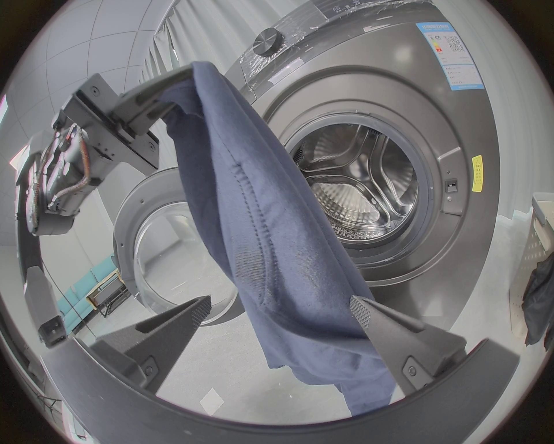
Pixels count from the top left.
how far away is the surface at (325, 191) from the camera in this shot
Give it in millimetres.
594 millimetres
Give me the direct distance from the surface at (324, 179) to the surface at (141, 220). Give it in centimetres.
60.7 centimetres
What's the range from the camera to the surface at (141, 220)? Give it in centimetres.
27.8 centimetres
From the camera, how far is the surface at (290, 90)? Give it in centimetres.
21.1 centimetres
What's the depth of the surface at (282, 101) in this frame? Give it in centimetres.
23.3 centimetres
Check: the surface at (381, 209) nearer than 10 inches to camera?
no
